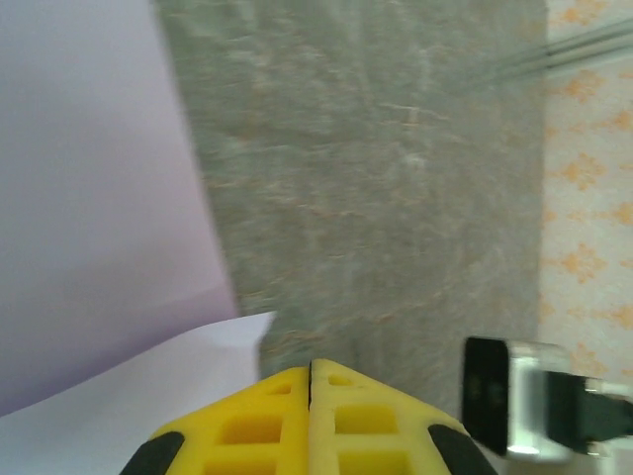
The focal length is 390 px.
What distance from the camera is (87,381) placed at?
103 mm

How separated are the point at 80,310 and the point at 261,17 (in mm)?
123

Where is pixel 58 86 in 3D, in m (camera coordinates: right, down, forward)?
(-0.065, -0.039, 0.099)

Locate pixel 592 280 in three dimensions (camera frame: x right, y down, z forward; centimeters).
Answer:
(39.7, 5.9, 54.4)

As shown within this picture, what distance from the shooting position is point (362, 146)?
0.201 meters

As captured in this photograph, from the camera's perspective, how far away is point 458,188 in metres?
0.297

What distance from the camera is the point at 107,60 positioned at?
0.108m

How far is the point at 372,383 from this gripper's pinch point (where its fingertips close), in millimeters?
20

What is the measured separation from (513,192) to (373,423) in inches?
15.90

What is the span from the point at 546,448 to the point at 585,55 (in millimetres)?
691

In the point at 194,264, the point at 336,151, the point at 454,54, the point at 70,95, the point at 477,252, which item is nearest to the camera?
the point at 70,95

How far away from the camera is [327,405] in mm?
70

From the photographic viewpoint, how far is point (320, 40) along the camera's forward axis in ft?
0.582

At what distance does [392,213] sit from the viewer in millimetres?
222

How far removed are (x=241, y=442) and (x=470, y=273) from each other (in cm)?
29.0

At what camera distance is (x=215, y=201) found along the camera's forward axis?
134mm

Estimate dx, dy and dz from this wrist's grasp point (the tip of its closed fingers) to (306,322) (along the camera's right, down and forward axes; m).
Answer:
(-0.004, 0.001, 0.074)

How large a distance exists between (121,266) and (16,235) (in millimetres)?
26

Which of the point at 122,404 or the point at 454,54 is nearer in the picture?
the point at 122,404

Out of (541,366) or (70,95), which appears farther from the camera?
(541,366)

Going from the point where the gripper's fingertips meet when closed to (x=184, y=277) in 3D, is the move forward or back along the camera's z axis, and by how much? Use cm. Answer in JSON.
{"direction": "forward", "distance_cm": 3.1}

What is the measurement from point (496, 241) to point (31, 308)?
0.361 meters

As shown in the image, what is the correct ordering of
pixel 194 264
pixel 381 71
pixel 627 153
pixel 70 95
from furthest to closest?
pixel 627 153
pixel 381 71
pixel 194 264
pixel 70 95

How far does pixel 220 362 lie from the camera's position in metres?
0.133

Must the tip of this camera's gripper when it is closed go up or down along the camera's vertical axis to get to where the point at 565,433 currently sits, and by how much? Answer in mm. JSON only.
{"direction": "down", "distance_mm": 29}

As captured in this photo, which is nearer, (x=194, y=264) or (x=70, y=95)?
(x=70, y=95)

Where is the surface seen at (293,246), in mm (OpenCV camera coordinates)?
(-8, 4, 163)
